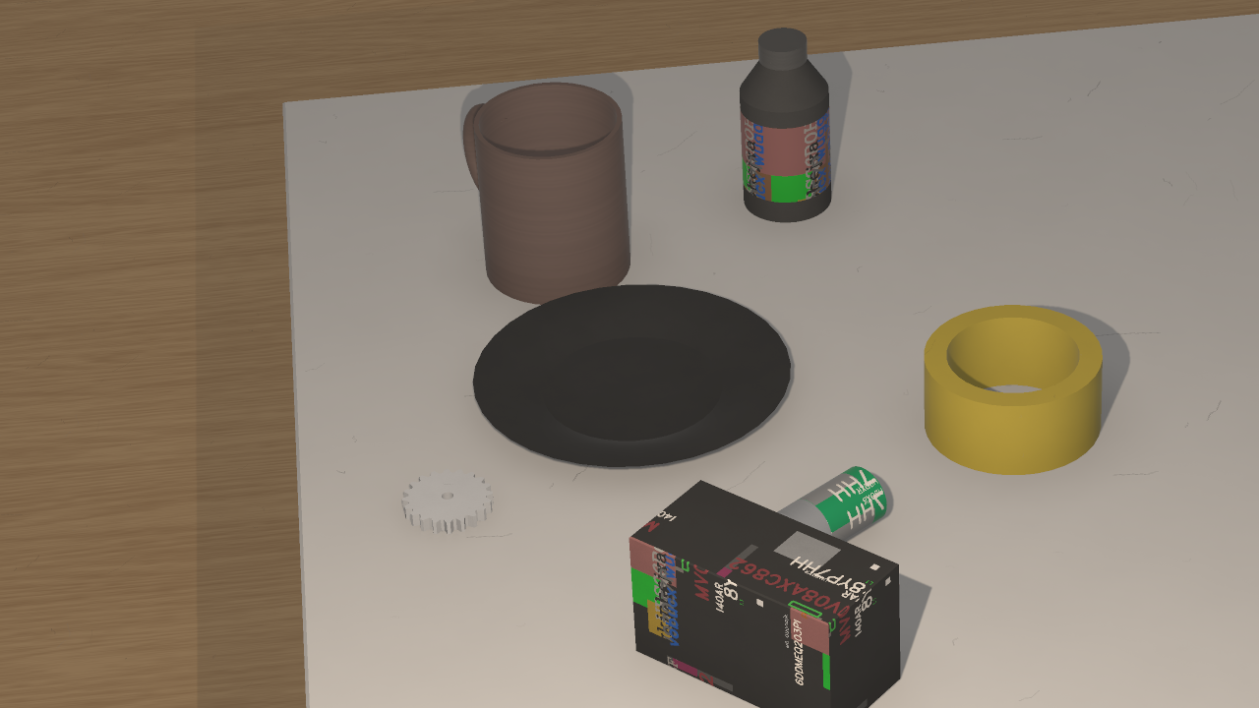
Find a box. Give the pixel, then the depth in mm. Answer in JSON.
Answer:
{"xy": [764, 604], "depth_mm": 2037}

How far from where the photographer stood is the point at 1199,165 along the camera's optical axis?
2499mm

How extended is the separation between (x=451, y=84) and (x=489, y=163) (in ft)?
6.08

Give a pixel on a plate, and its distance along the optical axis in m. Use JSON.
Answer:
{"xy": [631, 376], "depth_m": 2.333}

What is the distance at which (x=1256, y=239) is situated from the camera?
2.43m

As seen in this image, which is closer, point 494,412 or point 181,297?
point 494,412

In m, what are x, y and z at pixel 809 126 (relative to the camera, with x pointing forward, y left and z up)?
(2.434, -0.111, 0.140)

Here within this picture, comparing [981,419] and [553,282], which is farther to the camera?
[553,282]

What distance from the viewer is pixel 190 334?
151.29 inches

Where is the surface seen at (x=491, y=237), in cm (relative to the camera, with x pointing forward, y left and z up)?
(240.3, 8.4, 7.1)

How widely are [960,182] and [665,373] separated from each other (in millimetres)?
277

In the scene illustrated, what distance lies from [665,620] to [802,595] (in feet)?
0.32

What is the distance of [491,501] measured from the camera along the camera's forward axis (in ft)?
7.33

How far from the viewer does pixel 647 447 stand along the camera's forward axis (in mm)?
2261

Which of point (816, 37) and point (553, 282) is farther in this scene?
point (816, 37)

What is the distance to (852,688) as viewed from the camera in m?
2.06

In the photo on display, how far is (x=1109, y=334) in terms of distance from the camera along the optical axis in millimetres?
2350

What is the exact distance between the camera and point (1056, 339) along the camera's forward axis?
2.28 m

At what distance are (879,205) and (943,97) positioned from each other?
0.14 meters
